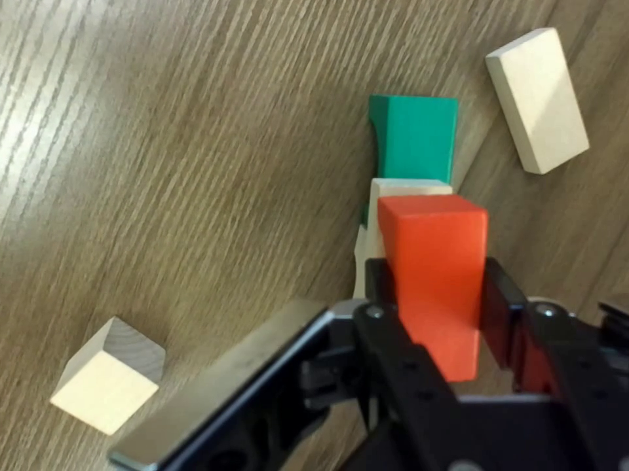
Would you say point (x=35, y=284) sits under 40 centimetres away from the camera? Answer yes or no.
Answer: yes
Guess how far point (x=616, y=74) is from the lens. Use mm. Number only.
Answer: 225
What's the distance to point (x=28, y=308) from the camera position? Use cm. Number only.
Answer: 21.9
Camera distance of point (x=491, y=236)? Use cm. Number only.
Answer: 24.1
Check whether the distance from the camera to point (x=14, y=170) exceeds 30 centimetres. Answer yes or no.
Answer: no
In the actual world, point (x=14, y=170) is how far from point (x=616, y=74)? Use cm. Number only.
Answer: 27.3
